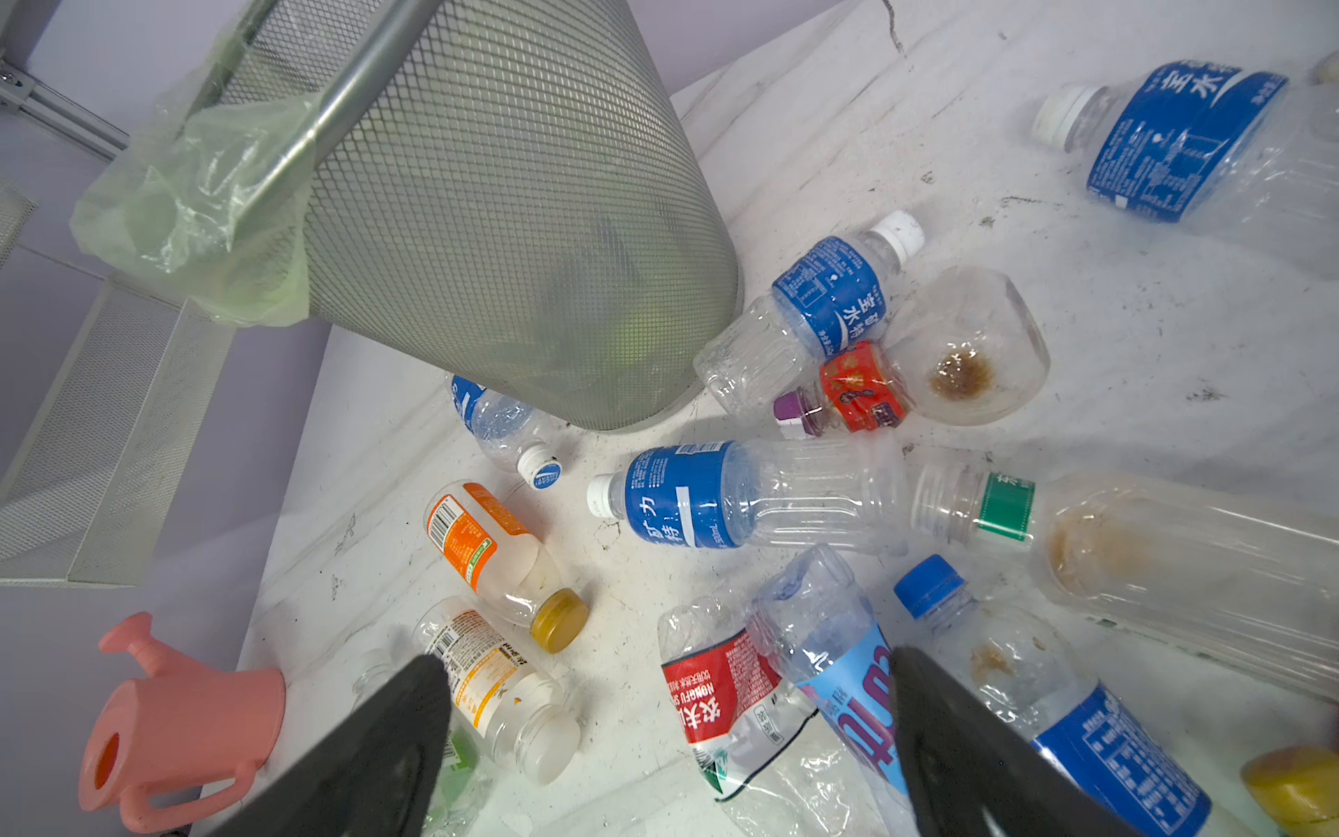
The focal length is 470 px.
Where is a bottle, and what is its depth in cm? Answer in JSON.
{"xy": [481, 538], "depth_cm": 36.5}
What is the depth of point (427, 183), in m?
0.172
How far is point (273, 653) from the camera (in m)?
0.551
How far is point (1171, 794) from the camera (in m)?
0.167
